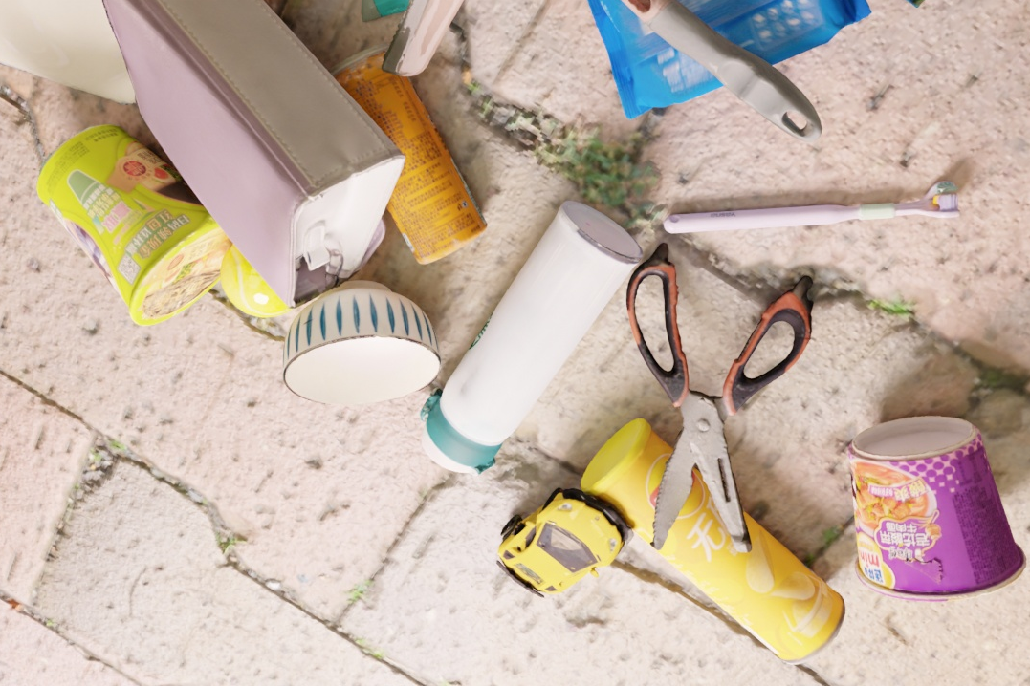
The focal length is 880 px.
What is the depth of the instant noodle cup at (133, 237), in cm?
65.9
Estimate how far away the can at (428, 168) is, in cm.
61.7
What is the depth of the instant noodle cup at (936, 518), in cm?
60.8
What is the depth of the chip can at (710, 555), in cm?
67.0
